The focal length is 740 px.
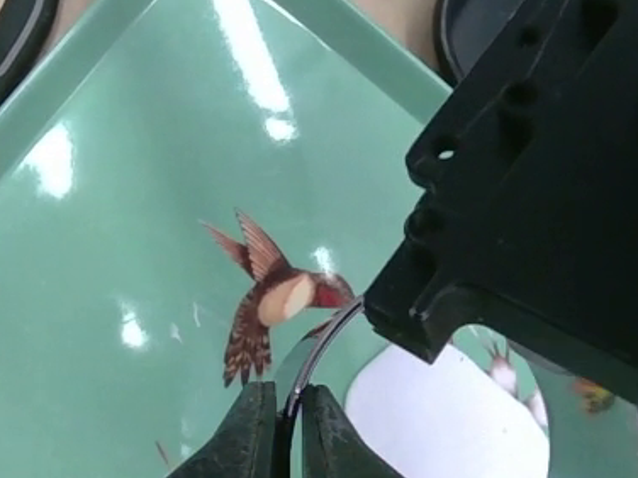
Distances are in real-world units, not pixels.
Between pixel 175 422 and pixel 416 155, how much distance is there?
0.619 feet

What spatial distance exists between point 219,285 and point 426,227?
0.190m

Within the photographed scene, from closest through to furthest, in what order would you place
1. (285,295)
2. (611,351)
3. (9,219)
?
(611,351) < (9,219) < (285,295)

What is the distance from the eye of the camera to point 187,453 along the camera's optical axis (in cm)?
25.6

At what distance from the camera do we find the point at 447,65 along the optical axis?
0.979 feet

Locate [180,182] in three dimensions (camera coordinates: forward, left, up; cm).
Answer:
(26.8, 5.0, 2.0)

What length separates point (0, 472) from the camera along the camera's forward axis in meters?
0.237

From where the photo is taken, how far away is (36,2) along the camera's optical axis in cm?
26.0

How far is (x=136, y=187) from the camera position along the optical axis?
0.263 metres

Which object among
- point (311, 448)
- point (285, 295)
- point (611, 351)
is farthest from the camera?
point (285, 295)

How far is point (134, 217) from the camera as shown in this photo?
26.1cm

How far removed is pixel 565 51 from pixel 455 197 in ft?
0.081

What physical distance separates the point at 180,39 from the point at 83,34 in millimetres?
38

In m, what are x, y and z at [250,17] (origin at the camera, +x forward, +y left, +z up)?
(0.285, 0.026, 0.084)

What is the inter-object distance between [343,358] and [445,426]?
50 mm

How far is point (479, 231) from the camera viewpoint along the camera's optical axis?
0.080 metres

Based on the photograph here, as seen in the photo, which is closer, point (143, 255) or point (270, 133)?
point (143, 255)

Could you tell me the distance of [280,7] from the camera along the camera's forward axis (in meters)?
0.288

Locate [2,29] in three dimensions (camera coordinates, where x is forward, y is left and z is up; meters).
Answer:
(0.256, 0.110, 0.073)

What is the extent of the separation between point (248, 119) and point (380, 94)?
0.056 metres

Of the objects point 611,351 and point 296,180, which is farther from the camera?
point 296,180

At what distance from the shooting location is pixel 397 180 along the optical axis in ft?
0.968

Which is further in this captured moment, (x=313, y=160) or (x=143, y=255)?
(x=313, y=160)
